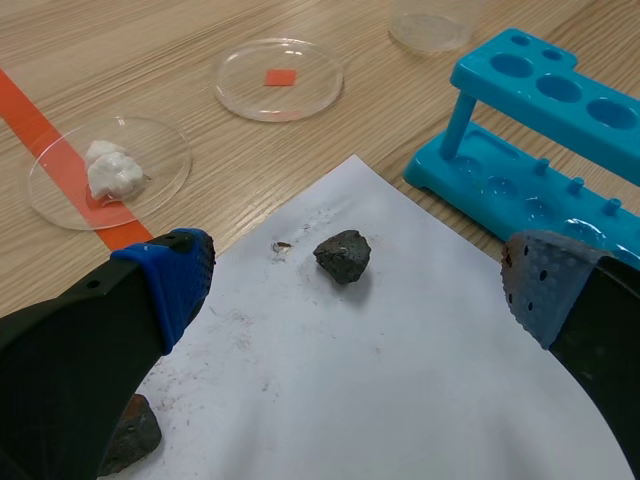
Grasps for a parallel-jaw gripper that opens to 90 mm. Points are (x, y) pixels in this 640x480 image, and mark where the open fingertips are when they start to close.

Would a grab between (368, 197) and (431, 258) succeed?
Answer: No

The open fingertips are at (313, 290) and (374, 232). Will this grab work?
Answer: Yes

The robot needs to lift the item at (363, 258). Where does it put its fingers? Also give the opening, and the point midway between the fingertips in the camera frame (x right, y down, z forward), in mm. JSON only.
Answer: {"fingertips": [[291, 253], [391, 266]], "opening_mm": 49, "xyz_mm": [8, 6, 192]}

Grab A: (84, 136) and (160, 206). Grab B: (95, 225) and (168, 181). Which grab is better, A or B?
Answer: A

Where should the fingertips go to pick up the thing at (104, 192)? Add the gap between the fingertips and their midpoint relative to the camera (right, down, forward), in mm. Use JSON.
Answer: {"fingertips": [[105, 135], [124, 215]], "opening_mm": 68, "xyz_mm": [-118, -42, 221]}

